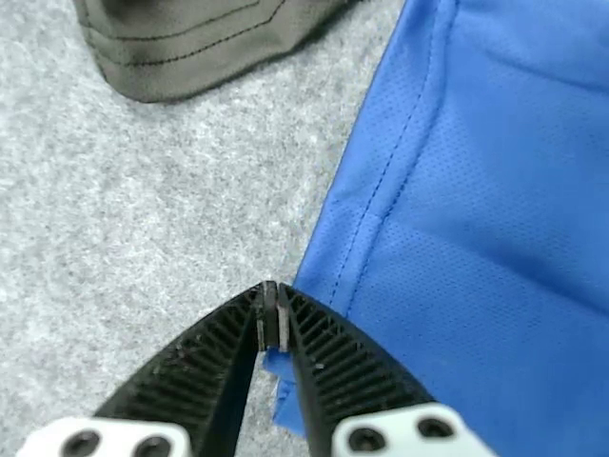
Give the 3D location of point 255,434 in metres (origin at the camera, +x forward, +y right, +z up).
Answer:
(0.135, -0.012, -0.066)

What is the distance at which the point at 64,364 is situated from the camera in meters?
0.139

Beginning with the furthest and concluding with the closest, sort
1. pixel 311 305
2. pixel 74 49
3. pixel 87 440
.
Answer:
pixel 74 49
pixel 311 305
pixel 87 440

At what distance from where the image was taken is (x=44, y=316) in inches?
5.46

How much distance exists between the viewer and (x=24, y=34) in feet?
0.442

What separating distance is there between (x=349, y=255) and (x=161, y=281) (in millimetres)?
59

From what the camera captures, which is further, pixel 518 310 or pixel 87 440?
pixel 518 310

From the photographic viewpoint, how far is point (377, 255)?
12.6 centimetres

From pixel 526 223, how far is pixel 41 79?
0.152 metres

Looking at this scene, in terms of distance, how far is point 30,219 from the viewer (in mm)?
138

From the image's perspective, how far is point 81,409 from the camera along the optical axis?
139mm

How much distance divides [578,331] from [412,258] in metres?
0.052

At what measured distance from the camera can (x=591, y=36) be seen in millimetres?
121

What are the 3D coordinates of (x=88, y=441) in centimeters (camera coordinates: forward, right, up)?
(7.2, -3.4, -3.6)

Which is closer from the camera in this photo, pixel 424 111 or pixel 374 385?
pixel 374 385

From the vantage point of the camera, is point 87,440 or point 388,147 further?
point 388,147

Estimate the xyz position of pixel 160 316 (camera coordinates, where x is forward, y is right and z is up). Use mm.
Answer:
(136, -42, -29)

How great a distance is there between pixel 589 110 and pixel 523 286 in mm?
53

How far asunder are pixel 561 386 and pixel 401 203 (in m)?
0.071

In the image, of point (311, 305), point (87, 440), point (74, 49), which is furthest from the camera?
point (74, 49)

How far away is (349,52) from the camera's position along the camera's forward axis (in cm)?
12.9

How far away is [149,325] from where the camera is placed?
137 mm

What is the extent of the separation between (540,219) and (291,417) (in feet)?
0.305
